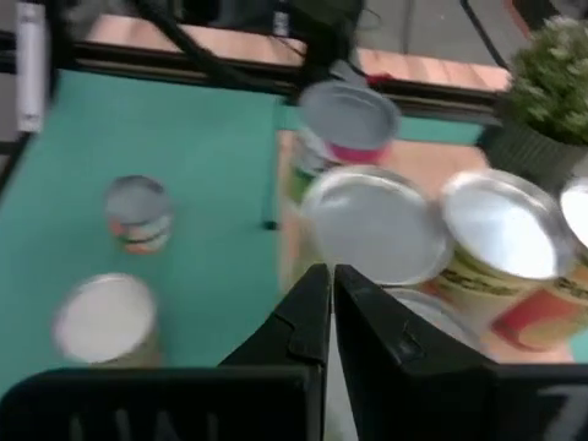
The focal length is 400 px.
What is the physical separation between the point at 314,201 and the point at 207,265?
26.9cm

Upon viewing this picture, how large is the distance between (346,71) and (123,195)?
0.352 metres

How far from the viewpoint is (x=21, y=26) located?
488 mm

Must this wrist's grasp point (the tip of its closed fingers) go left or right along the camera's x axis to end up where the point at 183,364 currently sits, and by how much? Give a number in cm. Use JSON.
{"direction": "left", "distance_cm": 11.3}

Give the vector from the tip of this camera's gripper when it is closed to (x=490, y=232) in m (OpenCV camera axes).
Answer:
(0.082, -0.012, 0.080)

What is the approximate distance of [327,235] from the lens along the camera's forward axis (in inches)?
6.85

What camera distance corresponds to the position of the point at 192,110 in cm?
56.2

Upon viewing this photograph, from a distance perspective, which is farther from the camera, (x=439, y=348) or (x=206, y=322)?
(x=206, y=322)

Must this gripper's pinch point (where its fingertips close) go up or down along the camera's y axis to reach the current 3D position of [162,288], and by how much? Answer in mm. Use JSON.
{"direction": "down", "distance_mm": 50}

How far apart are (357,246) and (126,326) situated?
0.195 metres

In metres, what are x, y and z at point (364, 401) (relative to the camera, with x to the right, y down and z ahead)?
(0.013, 0.034, 0.076)

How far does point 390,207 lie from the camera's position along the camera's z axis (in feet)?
0.624

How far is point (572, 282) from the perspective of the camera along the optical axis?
204 millimetres

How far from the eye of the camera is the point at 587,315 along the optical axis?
21.5 cm

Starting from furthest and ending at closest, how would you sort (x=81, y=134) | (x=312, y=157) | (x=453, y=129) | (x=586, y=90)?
(x=453, y=129), (x=81, y=134), (x=586, y=90), (x=312, y=157)

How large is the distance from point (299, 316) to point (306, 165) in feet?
0.625

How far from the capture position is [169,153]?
510mm

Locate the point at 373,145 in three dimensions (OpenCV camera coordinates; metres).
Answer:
(0.047, -0.045, 0.237)

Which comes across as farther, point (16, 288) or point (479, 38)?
point (479, 38)

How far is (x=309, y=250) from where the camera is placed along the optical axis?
179mm

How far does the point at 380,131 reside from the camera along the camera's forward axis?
24.6cm

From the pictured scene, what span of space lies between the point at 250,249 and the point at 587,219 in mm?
317

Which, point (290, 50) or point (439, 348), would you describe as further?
point (290, 50)

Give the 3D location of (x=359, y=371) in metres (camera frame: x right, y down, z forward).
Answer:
(0.013, 0.029, 0.078)

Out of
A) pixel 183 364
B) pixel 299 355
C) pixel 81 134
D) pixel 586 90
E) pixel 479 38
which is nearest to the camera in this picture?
pixel 299 355

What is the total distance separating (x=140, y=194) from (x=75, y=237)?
0.298ft

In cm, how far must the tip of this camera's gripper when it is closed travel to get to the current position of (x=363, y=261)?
6.2
